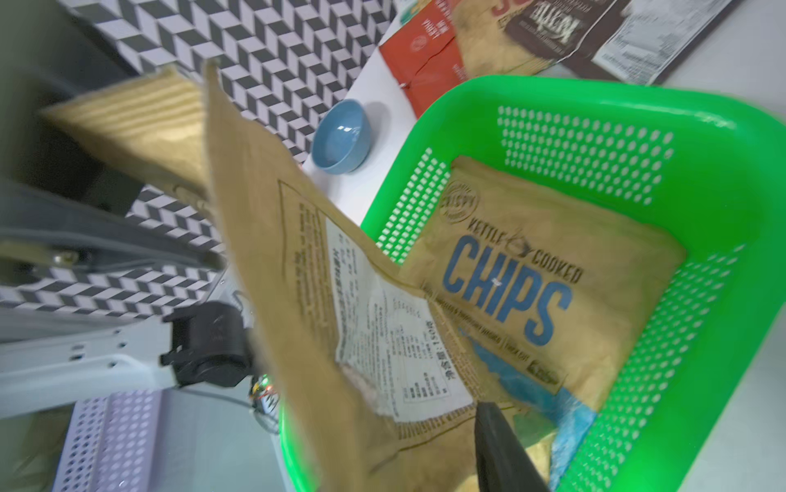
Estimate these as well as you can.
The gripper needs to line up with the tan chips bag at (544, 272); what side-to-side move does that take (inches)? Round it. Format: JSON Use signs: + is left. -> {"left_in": -4}
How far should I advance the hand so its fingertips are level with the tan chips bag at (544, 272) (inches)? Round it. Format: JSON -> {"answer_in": 6}
